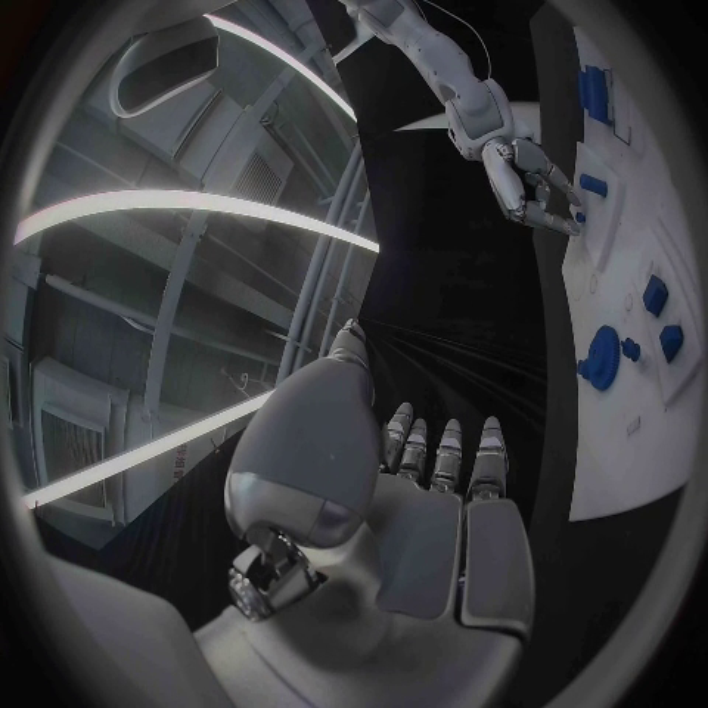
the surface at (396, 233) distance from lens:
63.8 inches
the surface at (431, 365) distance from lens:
47.0 inches
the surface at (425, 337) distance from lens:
50.8 inches
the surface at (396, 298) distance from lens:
62.0 inches
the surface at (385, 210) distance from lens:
59.4 inches
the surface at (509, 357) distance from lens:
37.7 inches
